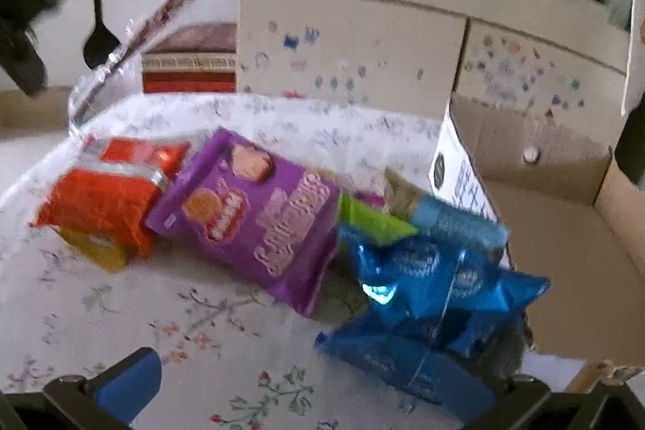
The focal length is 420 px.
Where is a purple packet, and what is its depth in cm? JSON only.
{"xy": [258, 219], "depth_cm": 24.8}
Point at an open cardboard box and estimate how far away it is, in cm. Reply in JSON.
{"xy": [639, 235], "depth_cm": 28.1}
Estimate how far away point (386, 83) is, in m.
0.46
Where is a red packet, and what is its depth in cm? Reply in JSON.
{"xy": [101, 202], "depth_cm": 24.4}
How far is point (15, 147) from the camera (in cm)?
96.6
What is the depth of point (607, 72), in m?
0.39
